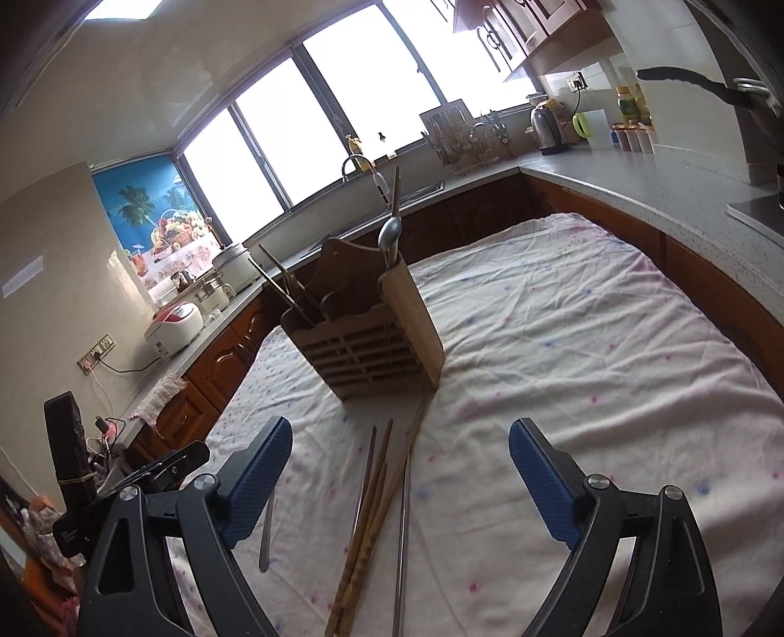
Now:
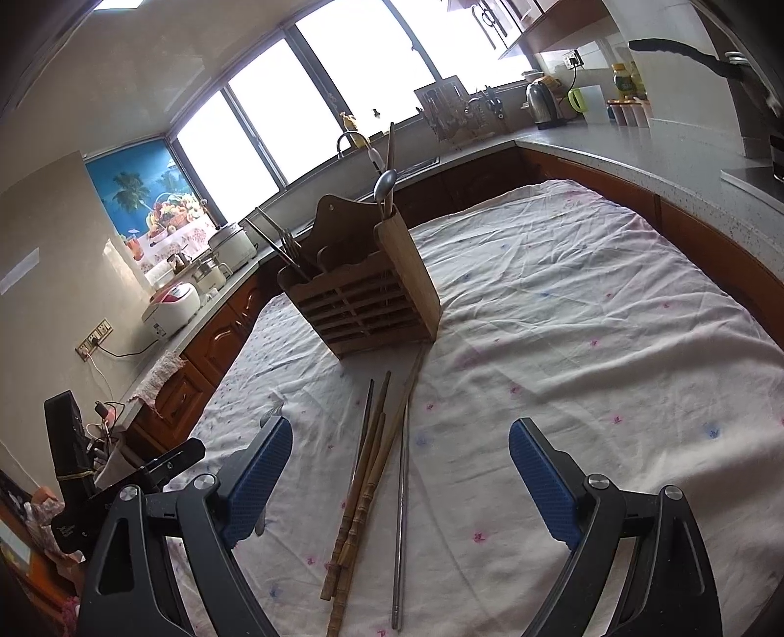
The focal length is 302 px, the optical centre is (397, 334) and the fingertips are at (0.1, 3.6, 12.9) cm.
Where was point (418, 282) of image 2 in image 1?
[422, 332]
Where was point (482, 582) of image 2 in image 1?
[476, 627]
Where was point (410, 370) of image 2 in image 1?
[412, 420]
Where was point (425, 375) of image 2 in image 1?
[427, 426]
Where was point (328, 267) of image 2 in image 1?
[331, 316]
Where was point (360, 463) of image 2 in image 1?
[363, 511]
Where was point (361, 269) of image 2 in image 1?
[364, 320]
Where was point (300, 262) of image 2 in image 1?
[303, 304]
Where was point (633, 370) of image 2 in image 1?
[631, 429]
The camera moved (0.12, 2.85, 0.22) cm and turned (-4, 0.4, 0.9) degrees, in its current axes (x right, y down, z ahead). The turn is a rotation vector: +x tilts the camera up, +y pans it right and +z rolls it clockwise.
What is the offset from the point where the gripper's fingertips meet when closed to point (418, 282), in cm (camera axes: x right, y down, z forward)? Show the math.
In image 1: (422, 332)
Lens distortion: small
Without the rotation = (422, 332) rotated by (4, -0.4, -0.9) degrees = (420, 311)
Parallax in y = 311 − 282 = 29 px
Pixels from centre = 311 − 334 = -23 px
Depth = (focal length × move down − pixels from centre × move ahead) ÷ parallax = (302 × 2.85 − (-23) × 0.22) ÷ 29 = (860.7 − (-5.06)) ÷ 29 = 865.76 ÷ 29 = 29.9 cm
Right of the camera ≈ 2.1 cm
Down from the camera ≈ -5.3 cm
From the fingertips = (right, down, depth) − fingertips = (2.1, -5.3, 29.9) − (0.1, 3.6, 12.9) = (2.0, -8.9, 17.0) cm
Between the fingers? no
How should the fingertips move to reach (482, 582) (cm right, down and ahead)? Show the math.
In image 1: (476, 627)
Lens distortion: too large to triangulate
Estimated depth ≈ 11.8 cm
Right of the camera ≈ 4.6 cm
Down from the camera ≈ 13.5 cm
From the fingertips = (right, down, depth) − fingertips = (4.6, 13.5, 11.8) − (0.1, 3.6, 12.9) = (4.5, 9.9, -1.1) cm
Between the fingers? no
